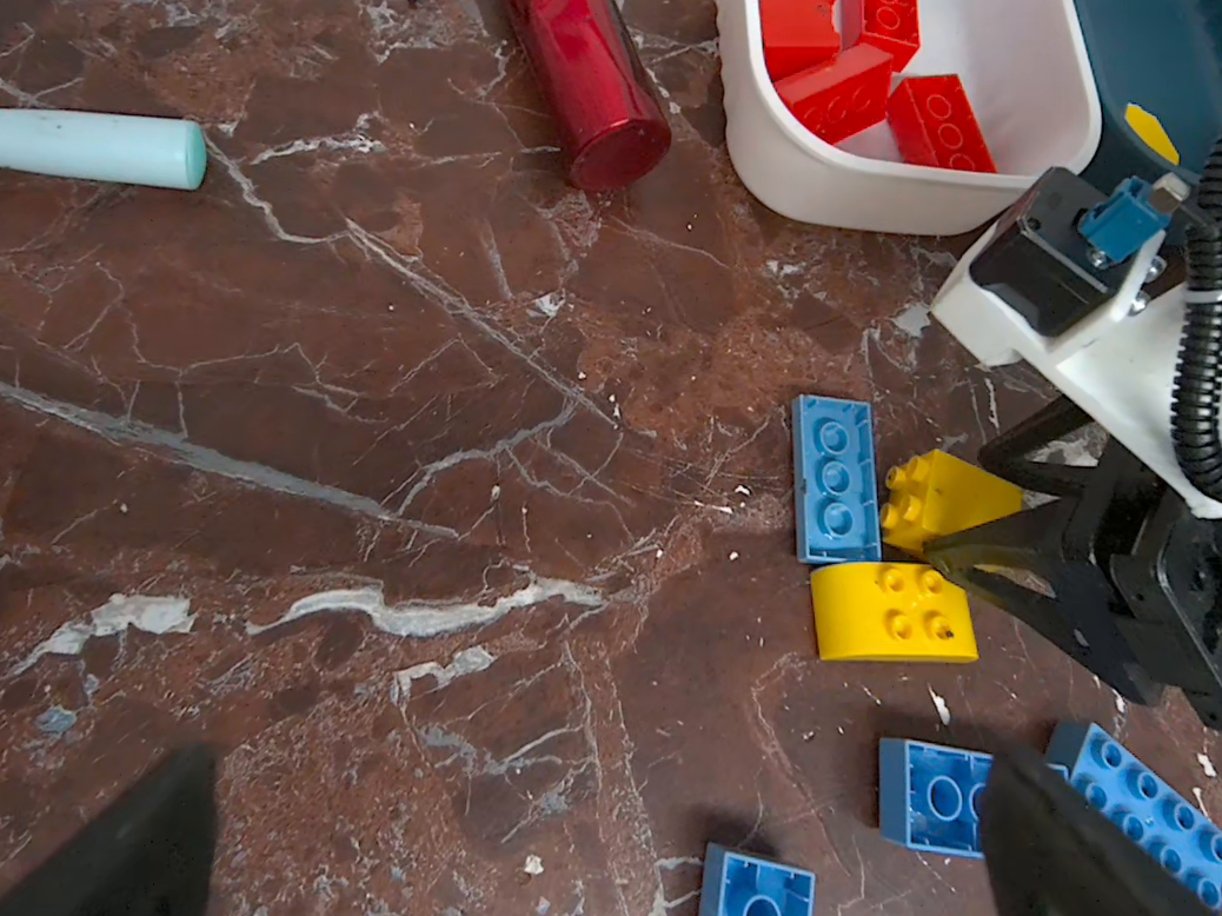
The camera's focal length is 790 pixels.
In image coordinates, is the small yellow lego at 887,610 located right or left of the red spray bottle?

right

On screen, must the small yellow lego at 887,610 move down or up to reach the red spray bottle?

up

